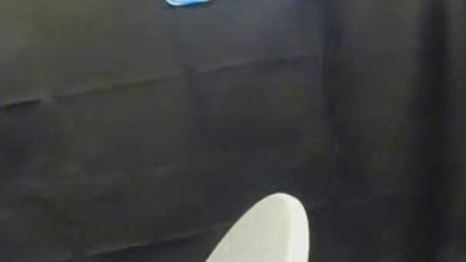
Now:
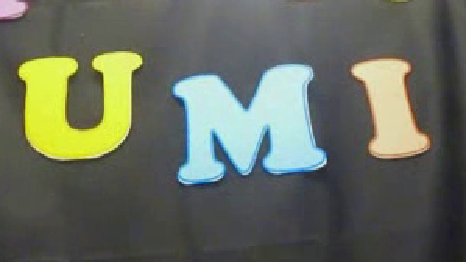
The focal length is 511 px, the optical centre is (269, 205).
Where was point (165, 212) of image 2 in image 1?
[155, 34]
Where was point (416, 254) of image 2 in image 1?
[406, 79]
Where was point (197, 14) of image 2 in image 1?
out of view
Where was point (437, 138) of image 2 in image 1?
out of view
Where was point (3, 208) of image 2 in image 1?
out of view
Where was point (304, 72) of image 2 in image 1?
out of view
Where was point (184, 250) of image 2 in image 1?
[178, 76]
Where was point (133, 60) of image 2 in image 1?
out of view
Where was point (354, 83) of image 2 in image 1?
out of view
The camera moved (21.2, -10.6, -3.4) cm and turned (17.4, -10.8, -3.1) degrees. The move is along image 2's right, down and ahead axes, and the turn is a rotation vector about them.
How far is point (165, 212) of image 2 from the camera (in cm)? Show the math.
Same point in image 1: (155, 34)
Lens distortion: too large to triangulate
Depth by eye ≈ 116.4 cm
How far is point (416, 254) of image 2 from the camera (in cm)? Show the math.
Same point in image 1: (406, 79)
Lens distortion: too large to triangulate
Depth by eye ≈ 118.3 cm
